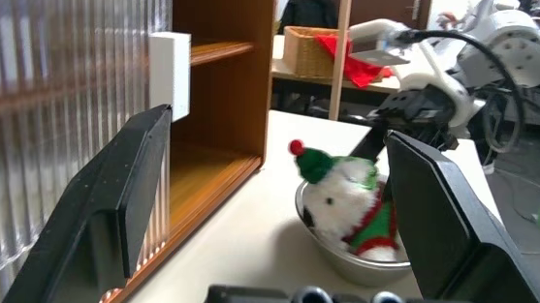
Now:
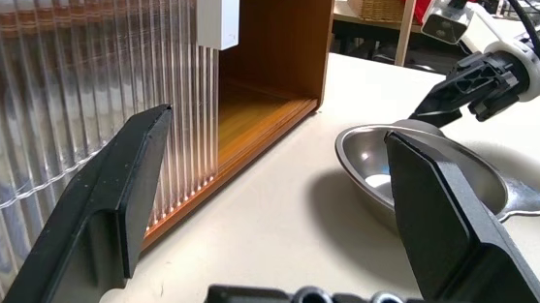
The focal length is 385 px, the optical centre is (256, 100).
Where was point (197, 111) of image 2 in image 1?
hidden
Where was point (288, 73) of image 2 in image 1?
[232, 133]
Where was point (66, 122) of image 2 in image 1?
[25, 198]
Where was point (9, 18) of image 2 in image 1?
out of view
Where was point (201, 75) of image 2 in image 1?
hidden
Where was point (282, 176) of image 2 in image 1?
[232, 236]
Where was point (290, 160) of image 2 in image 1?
[239, 219]
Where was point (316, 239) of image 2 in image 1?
hidden
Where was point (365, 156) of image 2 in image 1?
hidden
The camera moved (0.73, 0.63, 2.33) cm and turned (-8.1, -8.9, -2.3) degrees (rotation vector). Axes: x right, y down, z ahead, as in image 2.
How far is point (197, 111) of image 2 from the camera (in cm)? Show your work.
In image 1: hidden, so can't triangulate
Depth ≈ 26.6 cm
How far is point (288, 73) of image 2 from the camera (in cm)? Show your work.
In image 1: (232, 133)
Lens distortion: small
Corrected for the turn = (232, 133) rotated by (8.1, 8.9, 2.3) degrees = (292, 79)
Shift in y = 79 - 73 = 6 px, too small to triangulate
Depth ≈ 48.7 cm
